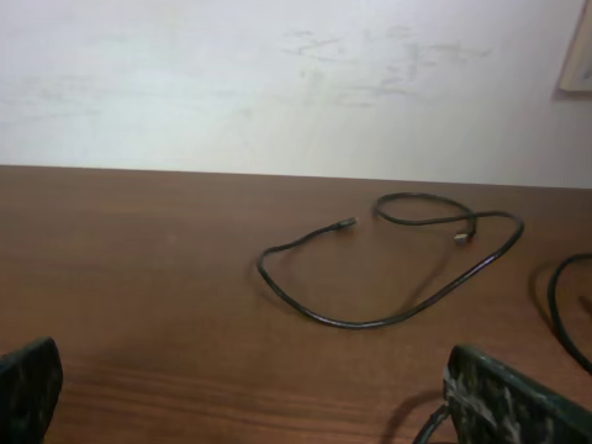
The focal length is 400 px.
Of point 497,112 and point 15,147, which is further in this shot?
point 15,147

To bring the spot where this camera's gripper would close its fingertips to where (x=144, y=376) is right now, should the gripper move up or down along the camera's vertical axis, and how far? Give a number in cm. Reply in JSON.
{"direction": "down", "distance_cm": 8.2}

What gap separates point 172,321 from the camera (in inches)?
13.49

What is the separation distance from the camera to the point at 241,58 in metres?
0.544

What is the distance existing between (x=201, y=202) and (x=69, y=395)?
31.1cm

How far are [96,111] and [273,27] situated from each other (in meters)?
0.294

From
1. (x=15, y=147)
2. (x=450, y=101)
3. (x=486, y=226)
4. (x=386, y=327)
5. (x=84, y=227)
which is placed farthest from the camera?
(x=15, y=147)

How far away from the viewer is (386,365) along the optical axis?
1.039 ft

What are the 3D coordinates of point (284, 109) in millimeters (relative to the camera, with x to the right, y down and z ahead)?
(-18, -163, 578)

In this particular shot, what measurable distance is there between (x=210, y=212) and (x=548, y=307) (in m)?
0.377

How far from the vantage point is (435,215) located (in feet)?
1.757

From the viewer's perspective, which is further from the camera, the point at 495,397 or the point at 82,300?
the point at 82,300

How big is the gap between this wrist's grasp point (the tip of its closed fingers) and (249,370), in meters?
0.224

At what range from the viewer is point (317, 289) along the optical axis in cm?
39.2

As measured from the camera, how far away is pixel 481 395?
0.085 meters

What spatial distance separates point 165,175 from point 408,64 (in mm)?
387

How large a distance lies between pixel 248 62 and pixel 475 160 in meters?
0.357

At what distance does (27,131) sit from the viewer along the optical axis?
1.975 ft

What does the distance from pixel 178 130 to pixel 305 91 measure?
0.199 m

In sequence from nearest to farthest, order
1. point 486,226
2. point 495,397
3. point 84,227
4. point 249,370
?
1. point 495,397
2. point 249,370
3. point 84,227
4. point 486,226

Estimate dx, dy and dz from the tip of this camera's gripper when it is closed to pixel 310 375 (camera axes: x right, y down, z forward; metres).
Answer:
(0.020, 0.081, 0.209)

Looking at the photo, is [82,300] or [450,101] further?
[450,101]

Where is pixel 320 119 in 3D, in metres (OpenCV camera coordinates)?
(0.033, -0.149, 0.584)

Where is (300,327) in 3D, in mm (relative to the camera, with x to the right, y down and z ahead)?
(3, 91, 347)

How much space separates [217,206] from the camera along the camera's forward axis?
0.533 m

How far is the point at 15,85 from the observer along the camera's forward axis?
22.31 inches

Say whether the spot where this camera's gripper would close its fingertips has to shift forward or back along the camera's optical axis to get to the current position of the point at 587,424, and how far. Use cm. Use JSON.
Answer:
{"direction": "back", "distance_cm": 3.0}
